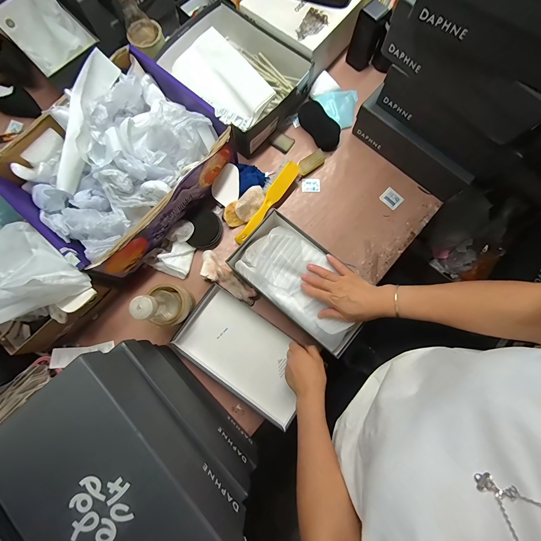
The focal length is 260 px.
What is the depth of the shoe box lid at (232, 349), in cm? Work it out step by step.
Edges: (181, 326), (295, 412)
Actual span ≈ 31.5 cm
Apparent span = √((295 − 181)² + (412 − 326)²) = 143 px
Depth = focal length × actual span / apparent span = 260 × 31.5 / 143 = 57.3 cm
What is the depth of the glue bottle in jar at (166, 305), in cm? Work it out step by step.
Edges: (129, 305), (194, 305)
Actual span ≈ 12.6 cm
Apparent span = 194 − 129 = 65 px
Depth = focal length × actual span / apparent span = 260 × 12.6 / 65 = 50.4 cm
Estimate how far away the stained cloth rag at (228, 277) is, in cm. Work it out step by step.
Edges: (202, 254), (253, 303)
Actual span ≈ 15.9 cm
Apparent span = √((253 − 202)² + (303 − 254)²) = 71 px
Depth = focal length × actual span / apparent span = 260 × 15.9 / 71 = 58.2 cm
